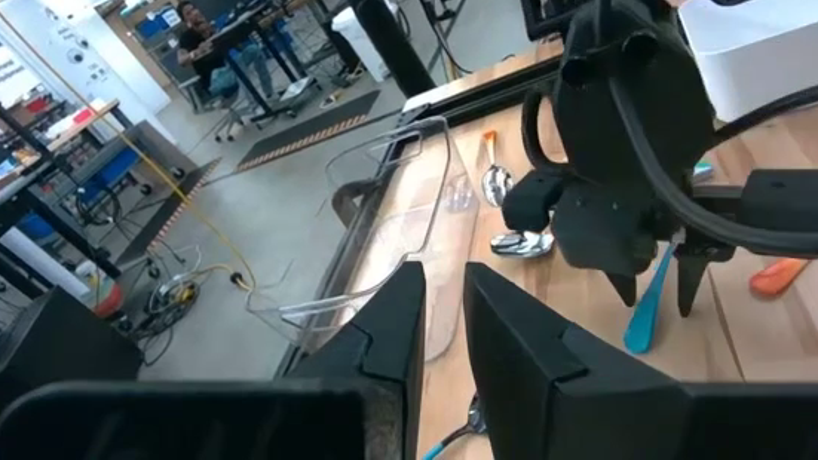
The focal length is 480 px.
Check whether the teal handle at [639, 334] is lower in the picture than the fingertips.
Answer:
yep
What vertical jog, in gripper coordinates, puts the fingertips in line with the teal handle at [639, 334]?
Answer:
down: 149 millimetres
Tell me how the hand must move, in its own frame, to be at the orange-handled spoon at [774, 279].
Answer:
right: 235 millimetres, then down: 103 millimetres, then forward: 181 millimetres
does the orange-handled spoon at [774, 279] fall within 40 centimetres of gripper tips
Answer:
yep
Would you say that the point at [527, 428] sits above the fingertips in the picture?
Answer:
nope
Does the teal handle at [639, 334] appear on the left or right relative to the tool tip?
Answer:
right
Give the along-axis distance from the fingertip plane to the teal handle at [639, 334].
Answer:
approximately 185 millimetres
